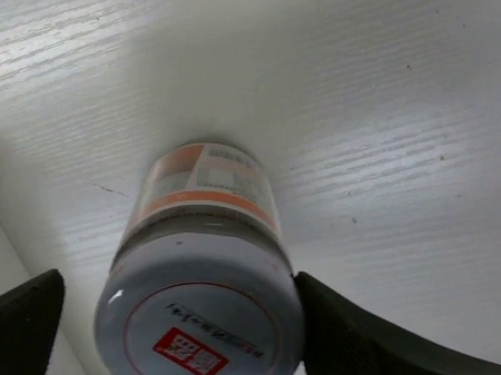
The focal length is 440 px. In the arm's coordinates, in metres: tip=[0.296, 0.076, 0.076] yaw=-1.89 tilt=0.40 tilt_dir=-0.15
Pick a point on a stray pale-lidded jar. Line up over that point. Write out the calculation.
Stray pale-lidded jar: pixel (200, 334)
Going straight down, the gripper lands at: (176, 281)
Gap right in the image ~ 0.010 m
Gap up in the image ~ 0.007 m, after correcting for the viewing angle (in raw pixels, the point is below the landing spot)
Image right, in the arm's axes = (cos(yaw), sin(yaw)) = (cos(-1.89), sin(-1.89)) = (-0.314, -0.949)
Image up, in the arm's axes = (-sin(yaw), cos(yaw)) = (0.949, -0.314)
Move = gap right * image right + gap up * image up = 0.010 * (-0.314, -0.949) + 0.007 * (0.949, -0.314) = (0.004, -0.012) m
New position = tip + move = (0.296, 0.076) + (0.004, -0.012) = (0.300, 0.064) m
Length of the move = sqrt(0.004**2 + (-0.012)**2) = 0.013 m
Lined up already (within 0.02 m)? 0.013 < 0.02, so yes
